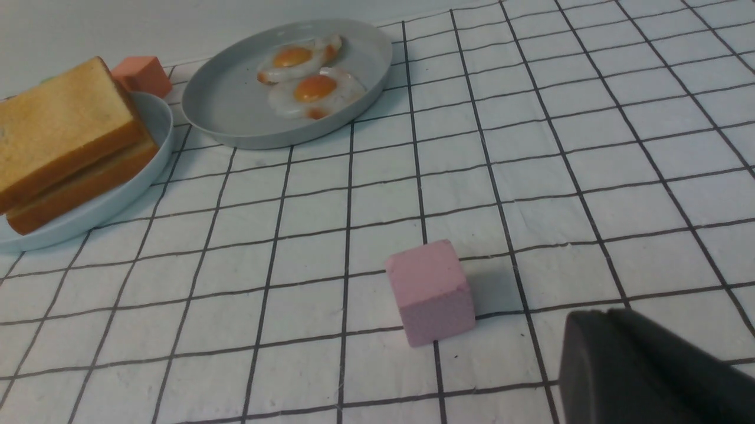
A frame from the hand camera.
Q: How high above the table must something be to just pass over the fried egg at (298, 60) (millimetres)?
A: Roughly 15 millimeters
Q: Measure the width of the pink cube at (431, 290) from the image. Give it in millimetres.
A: Roughly 33 millimeters
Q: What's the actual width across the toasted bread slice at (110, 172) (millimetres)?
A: Roughly 22 millimeters
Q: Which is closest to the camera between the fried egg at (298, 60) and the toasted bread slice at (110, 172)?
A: The toasted bread slice
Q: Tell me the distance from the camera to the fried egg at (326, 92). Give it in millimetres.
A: Roughly 443 millimeters
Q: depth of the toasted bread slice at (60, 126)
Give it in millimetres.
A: Roughly 410 millimeters
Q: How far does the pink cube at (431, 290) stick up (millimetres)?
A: Roughly 36 millimeters
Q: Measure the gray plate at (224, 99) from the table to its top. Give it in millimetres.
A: Roughly 18 millimeters
